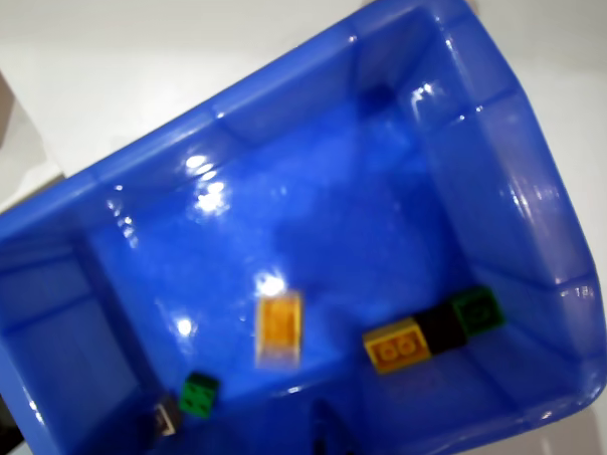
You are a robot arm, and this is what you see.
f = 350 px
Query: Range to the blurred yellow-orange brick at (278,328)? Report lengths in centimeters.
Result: About 19.5 centimeters from the camera.
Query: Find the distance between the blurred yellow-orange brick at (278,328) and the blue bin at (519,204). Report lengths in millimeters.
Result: Around 133 millimeters, point to point.
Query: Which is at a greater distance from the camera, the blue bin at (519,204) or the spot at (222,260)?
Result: The farther one is the spot at (222,260).
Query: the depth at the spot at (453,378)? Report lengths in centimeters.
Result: Maybe 15.2 centimeters.
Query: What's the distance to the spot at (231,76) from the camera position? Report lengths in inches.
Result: About 7.1 inches from the camera.
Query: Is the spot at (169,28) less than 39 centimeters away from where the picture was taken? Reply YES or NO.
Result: YES
